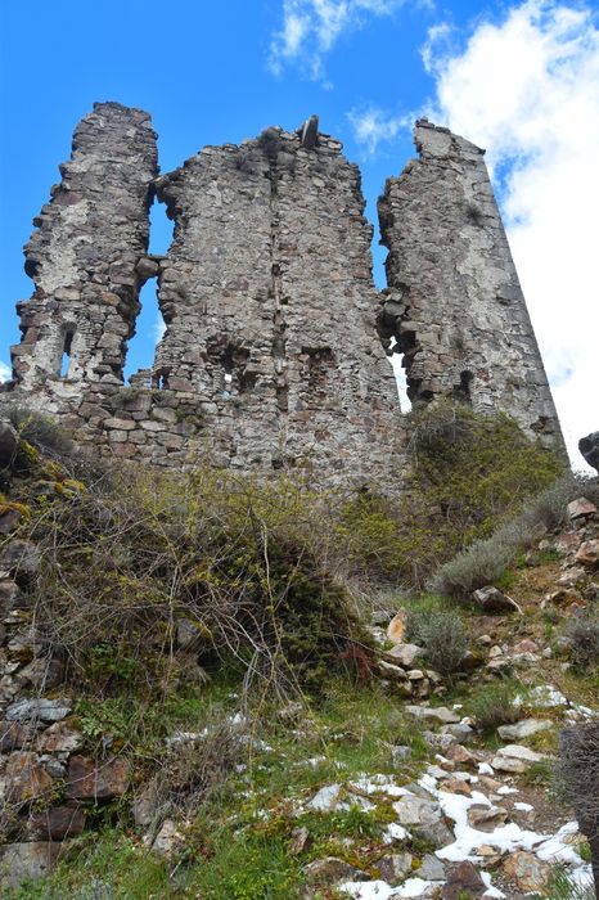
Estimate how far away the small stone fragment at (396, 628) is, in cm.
522.7
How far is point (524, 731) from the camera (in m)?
3.805
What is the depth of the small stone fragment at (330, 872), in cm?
266.8
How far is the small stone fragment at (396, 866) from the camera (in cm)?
266.8
